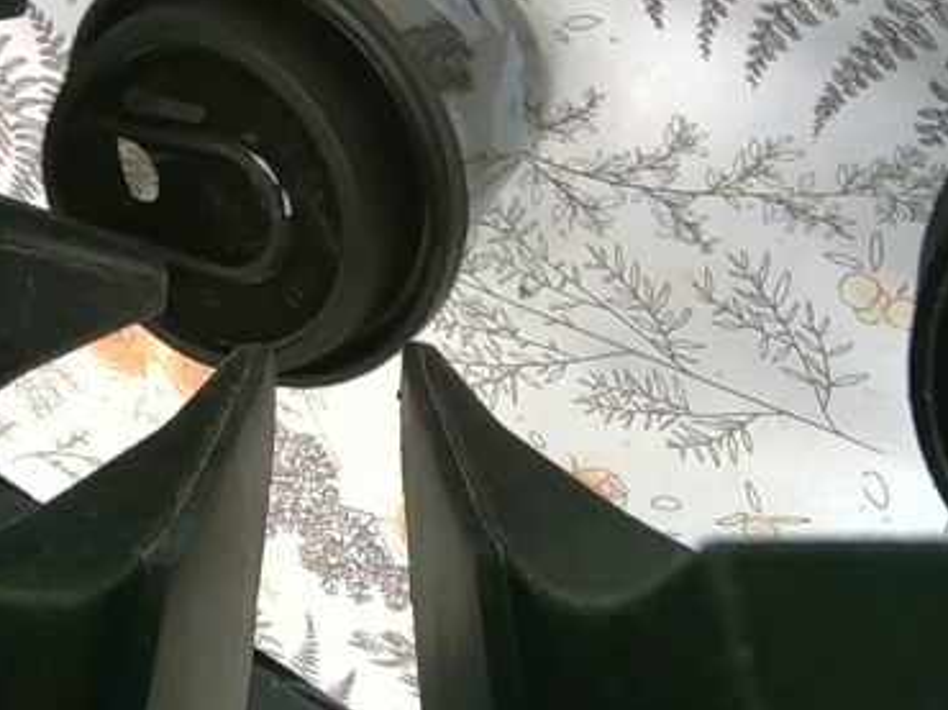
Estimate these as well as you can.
the black lid seen at (226,134)_width = 3.0 in
the black lid seen at (226,134) depth value = 7.0 in
